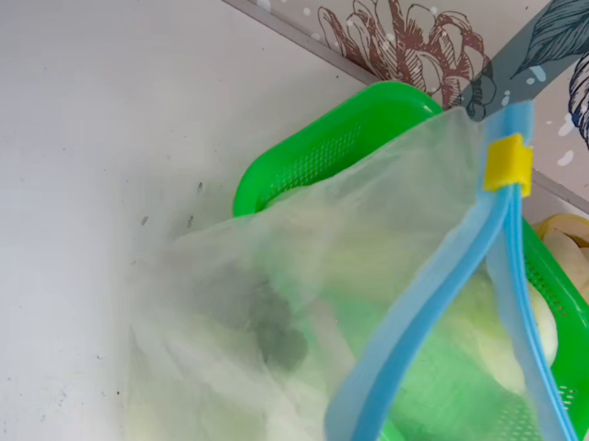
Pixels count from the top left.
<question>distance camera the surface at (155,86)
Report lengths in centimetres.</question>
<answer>48.3 cm.</answer>
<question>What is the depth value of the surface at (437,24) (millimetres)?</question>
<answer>543 mm.</answer>
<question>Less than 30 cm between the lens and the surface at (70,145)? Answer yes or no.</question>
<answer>No.</answer>
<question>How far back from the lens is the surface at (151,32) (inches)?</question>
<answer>19.8 in.</answer>
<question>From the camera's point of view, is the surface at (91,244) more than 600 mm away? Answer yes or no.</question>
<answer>No.</answer>
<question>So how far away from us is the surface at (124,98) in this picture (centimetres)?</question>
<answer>46.9 cm.</answer>
